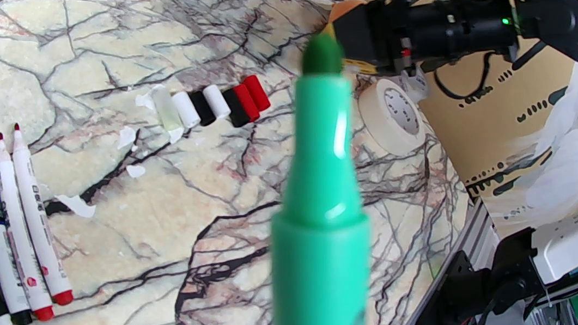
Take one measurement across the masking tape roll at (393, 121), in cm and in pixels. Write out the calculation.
Physical span ≈ 11.2 cm
Edge pixels: (369, 86), (414, 149)
Span in pixels = √((414 - 369)² + (149 - 86)²) = 77 px
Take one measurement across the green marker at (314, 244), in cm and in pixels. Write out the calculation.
Physical span ≈ 1.3 cm
Edge pixels: (271, 244), (369, 244)
Span in pixels = 369 - 271 = 98 px
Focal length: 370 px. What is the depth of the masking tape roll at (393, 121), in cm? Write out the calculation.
Depth = focal length · physical span / span in pixels = 370 · 11.2 / 77 = 53.8 cm
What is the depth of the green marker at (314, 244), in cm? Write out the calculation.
Depth = focal length · physical span / span in pixels = 370 · 1.3 / 98 = 4.9 cm
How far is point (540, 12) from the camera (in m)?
0.25
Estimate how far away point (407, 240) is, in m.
0.46
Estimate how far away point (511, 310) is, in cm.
60.8
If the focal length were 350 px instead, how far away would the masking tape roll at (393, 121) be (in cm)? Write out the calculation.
Depth = focal length · physical span / span in pixels = 350 · 11.2 / 77 = 50.9 cm
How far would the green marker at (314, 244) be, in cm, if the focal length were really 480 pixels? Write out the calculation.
Depth = focal length · physical span / span in pixels = 480 · 1.3 / 98 = 6.4 cm
